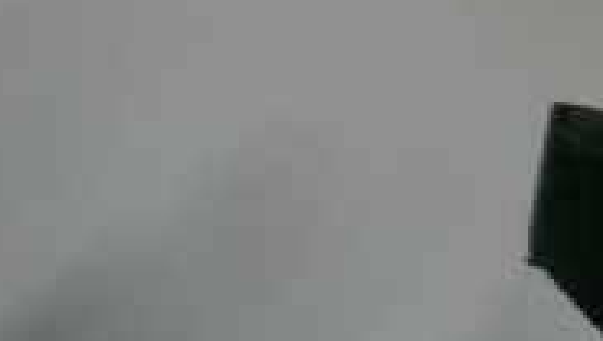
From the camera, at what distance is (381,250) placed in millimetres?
164

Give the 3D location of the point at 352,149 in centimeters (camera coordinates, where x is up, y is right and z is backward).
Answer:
(0.5, 1.1, -17.7)

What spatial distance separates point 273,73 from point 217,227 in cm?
4.7

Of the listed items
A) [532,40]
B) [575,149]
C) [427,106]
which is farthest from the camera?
[532,40]

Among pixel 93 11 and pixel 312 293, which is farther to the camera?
pixel 93 11

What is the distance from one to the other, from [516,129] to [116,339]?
114mm

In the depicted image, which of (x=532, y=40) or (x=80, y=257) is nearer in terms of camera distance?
(x=80, y=257)

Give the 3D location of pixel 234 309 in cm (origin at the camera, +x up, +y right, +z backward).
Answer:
(-2.8, -1.4, -14.7)

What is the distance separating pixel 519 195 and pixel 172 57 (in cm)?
8.9

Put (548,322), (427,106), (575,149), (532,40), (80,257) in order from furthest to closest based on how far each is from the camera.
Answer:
(532,40)
(427,106)
(548,322)
(80,257)
(575,149)

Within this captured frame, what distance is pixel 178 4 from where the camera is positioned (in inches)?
7.36

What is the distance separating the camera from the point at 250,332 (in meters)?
0.146

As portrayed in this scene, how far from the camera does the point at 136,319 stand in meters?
0.140

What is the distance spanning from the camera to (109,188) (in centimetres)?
15.3

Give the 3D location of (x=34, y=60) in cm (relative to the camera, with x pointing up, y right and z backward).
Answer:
(2.6, -6.5, -16.4)

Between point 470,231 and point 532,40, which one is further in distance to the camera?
point 532,40

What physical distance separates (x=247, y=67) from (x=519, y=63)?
0.076m

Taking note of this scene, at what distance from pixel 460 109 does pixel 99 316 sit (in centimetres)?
10.6

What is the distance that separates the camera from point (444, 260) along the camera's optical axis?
167 mm

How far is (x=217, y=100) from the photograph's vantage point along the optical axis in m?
0.174

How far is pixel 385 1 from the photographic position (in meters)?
0.208

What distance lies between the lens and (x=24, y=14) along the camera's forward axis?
6.74 inches

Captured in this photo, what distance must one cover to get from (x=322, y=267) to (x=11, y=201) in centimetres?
6.8
